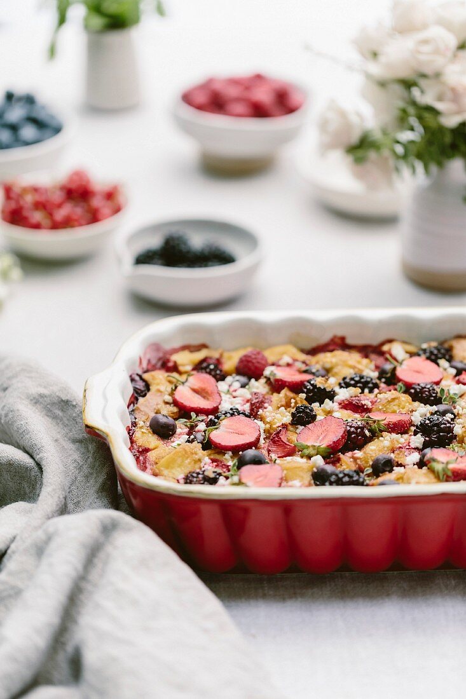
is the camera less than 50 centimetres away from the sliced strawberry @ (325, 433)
No.
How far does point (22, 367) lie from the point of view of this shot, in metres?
Roughly 0.881 metres.
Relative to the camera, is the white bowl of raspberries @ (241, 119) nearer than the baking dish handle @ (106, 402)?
No.
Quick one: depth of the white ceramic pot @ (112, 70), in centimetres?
Roughly 142.5 centimetres.
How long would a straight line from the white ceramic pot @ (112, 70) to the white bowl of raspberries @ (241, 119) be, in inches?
Roughly 9.0 inches.
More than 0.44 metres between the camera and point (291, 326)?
Yes.
